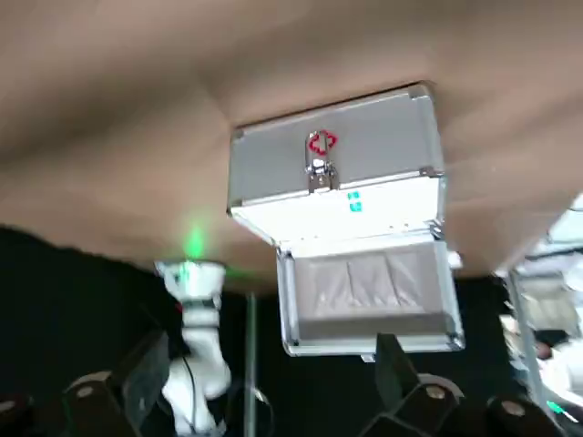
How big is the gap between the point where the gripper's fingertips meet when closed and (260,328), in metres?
1.652

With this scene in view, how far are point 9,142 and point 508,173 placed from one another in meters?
0.770

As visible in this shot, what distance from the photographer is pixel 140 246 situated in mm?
945

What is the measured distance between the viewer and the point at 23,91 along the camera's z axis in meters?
0.391

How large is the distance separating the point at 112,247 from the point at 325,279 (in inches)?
26.21

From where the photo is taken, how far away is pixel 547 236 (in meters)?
0.951

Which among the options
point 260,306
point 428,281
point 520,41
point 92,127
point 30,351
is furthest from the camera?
point 260,306

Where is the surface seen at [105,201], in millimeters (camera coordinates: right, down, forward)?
(-360, -42, 673)

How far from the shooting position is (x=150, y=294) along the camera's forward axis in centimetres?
114.5

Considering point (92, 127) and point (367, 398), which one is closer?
point (92, 127)

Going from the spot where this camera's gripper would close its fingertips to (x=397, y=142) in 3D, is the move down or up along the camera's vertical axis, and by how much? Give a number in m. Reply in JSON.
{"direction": "up", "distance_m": 0.136}

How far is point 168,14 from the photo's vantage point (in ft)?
1.006

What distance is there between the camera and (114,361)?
1.004 metres

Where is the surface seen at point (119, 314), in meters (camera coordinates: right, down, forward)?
(-0.513, 0.270, 1.040)

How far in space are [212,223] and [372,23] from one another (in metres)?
0.567

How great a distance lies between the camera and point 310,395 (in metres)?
1.527

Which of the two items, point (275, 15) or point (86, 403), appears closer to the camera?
point (86, 403)

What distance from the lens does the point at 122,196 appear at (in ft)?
2.129

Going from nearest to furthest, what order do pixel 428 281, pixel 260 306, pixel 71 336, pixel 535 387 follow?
pixel 428 281 → pixel 71 336 → pixel 535 387 → pixel 260 306

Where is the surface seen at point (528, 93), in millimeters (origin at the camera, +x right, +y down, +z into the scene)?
(278, -154, 412)

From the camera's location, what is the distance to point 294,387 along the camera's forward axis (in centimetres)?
156.9

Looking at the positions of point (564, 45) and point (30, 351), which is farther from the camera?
point (30, 351)

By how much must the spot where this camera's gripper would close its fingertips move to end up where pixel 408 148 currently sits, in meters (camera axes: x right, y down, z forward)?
(0.128, -0.128, 0.210)

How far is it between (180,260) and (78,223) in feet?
1.203

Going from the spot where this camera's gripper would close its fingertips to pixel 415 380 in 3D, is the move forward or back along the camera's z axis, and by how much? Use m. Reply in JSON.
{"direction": "back", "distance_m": 0.051}

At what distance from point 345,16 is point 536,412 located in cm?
32.4

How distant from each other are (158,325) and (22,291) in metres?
0.406
